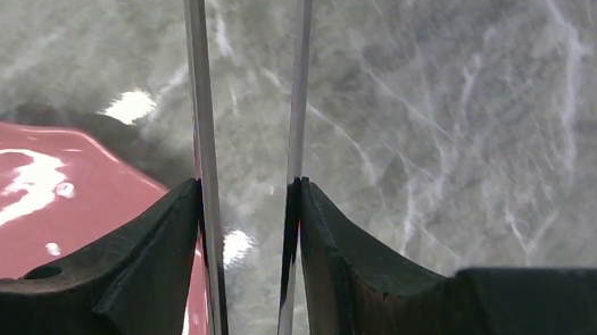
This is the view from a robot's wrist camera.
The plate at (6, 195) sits 15.8 cm from the gripper's fingertips.
